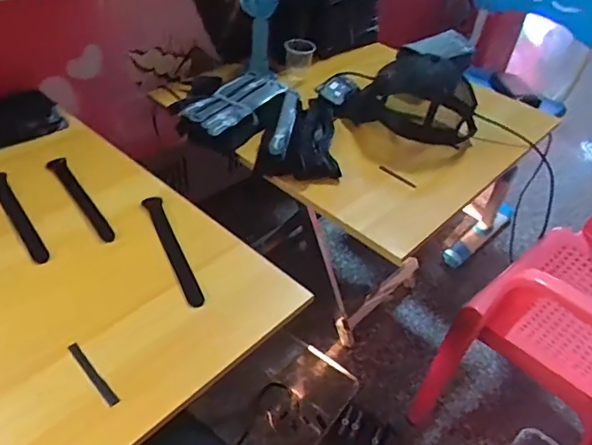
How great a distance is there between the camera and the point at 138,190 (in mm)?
682

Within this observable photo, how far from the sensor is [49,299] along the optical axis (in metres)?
0.547

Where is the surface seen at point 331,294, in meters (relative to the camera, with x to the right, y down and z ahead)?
(0.083, 0.170, 1.194)

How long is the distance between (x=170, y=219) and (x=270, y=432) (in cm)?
60.2

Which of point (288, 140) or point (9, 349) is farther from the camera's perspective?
point (288, 140)

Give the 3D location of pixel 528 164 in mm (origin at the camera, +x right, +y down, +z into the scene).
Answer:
(565, -140, 1224)

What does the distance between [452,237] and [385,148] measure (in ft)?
2.353

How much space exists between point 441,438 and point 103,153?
876mm

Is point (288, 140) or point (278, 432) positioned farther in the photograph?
point (278, 432)

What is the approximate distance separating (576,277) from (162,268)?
881 mm

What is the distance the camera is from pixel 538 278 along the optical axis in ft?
2.368

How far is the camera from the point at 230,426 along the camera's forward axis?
1025mm

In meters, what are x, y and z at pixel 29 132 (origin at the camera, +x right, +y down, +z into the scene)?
(-0.403, -0.136, 0.763)

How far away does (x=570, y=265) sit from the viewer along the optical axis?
1.038 m

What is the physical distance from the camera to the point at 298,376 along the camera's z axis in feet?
3.705

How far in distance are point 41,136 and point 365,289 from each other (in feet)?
2.964

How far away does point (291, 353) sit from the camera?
3.685ft

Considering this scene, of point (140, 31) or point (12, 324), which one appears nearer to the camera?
point (12, 324)

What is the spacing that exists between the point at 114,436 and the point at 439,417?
83.0 cm

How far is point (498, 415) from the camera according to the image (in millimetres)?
1140

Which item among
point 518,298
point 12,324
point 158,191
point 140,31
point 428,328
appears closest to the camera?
point 12,324

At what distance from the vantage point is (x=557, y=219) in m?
1.884

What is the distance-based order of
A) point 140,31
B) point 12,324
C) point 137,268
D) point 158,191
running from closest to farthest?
point 12,324, point 137,268, point 158,191, point 140,31
